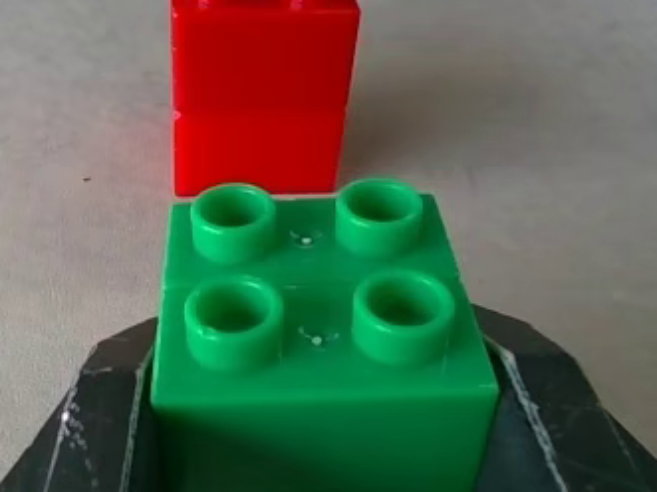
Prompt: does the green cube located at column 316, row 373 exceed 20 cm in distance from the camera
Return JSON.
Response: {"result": false}

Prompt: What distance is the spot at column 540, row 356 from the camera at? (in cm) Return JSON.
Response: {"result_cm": 7.8}

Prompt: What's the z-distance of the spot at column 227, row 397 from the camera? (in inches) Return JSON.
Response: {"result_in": 2.8}

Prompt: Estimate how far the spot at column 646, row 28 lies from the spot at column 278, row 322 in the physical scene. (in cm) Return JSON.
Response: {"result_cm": 19.0}

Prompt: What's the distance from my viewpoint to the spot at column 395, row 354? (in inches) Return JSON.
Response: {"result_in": 2.9}

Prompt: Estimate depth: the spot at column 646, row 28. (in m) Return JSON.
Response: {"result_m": 0.227}

